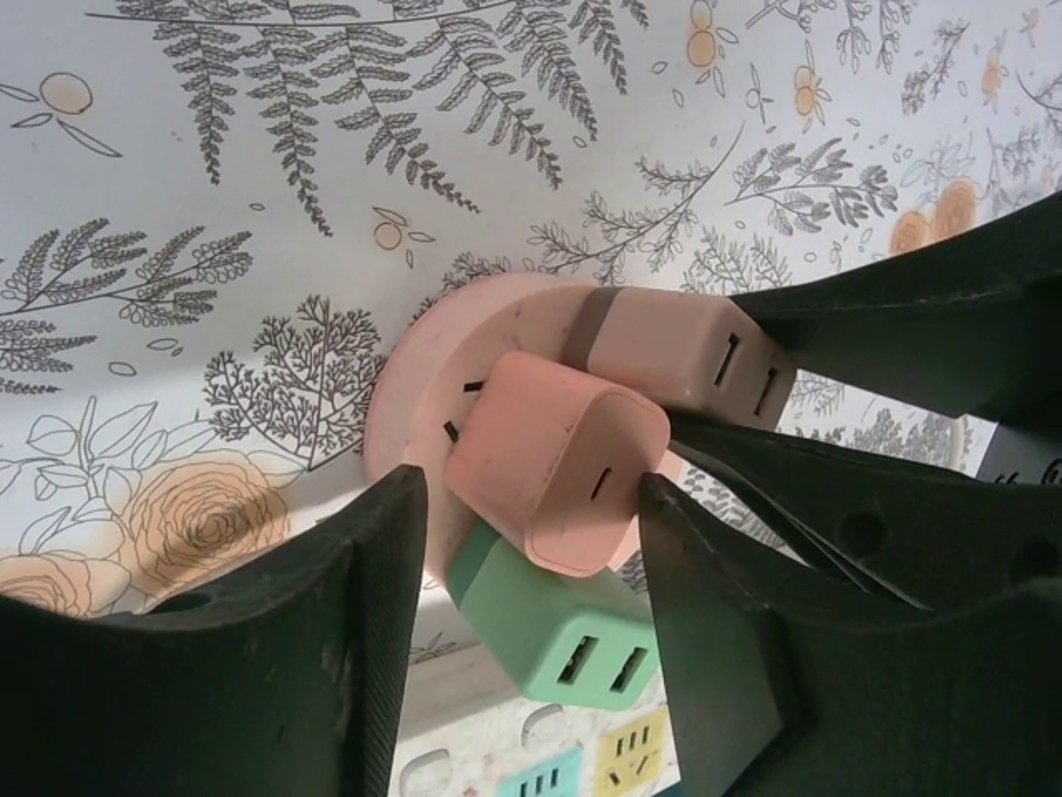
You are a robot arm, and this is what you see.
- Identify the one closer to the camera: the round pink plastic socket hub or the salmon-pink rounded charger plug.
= salmon-pink rounded charger plug
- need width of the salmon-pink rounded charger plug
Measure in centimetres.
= 4.6
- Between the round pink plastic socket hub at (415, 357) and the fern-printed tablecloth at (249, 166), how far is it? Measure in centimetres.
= 6.0
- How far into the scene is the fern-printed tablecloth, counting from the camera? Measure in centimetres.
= 15.3
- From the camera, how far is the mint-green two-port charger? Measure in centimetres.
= 14.1
